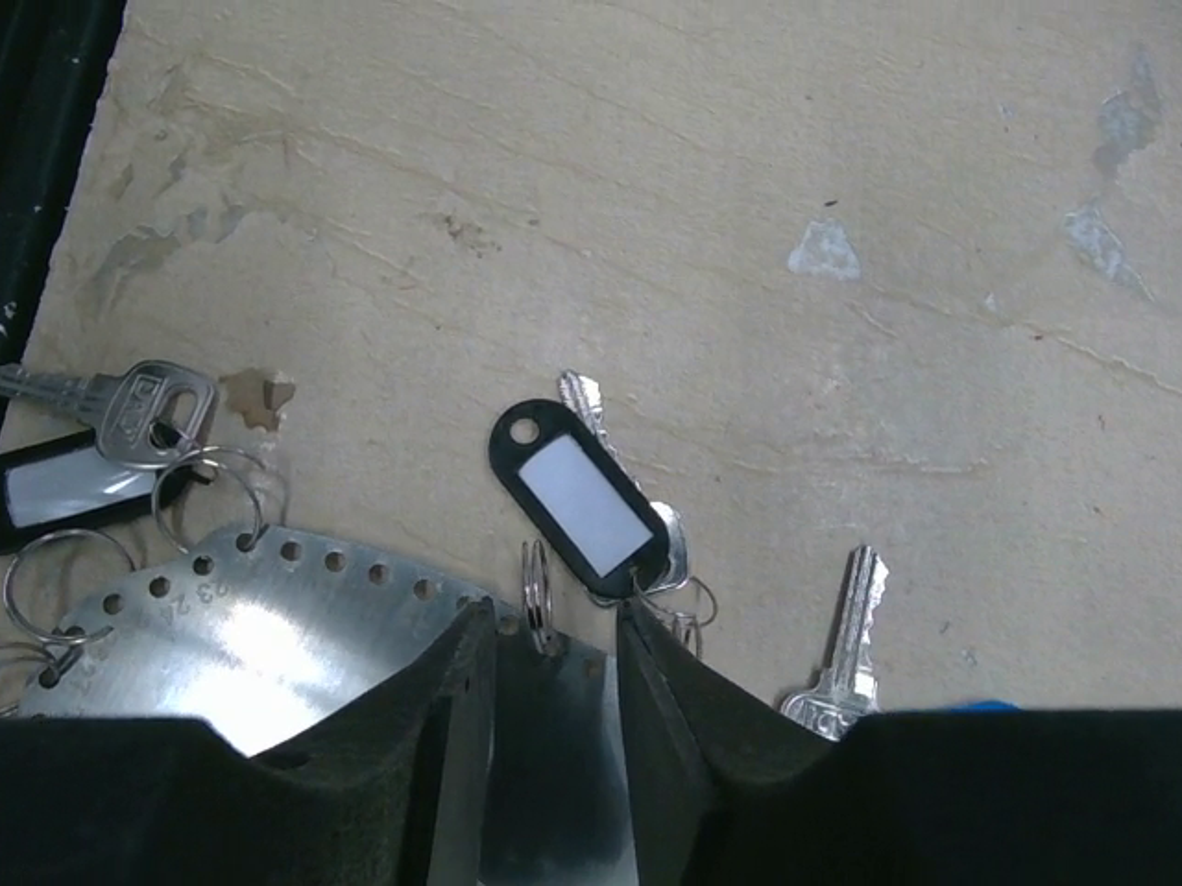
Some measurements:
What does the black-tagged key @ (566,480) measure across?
2.2 cm
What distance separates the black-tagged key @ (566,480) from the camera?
17.3 cm
